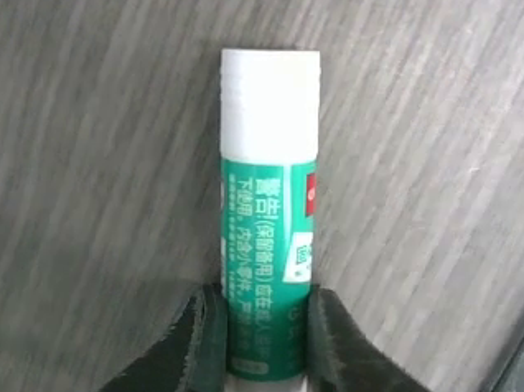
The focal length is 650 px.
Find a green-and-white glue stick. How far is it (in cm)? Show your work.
Position in the image: (271, 88)
Opposite edges: (223, 238), (312, 238)
Span in pixels = 312 − 223 = 89 px
Physical span ≈ 1.8 cm
Distance = focal length × physical span ÷ span in pixels = 650 × 1.8 ÷ 89 = 13.1 cm
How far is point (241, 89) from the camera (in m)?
0.12
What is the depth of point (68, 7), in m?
0.14
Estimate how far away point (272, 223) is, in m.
0.13
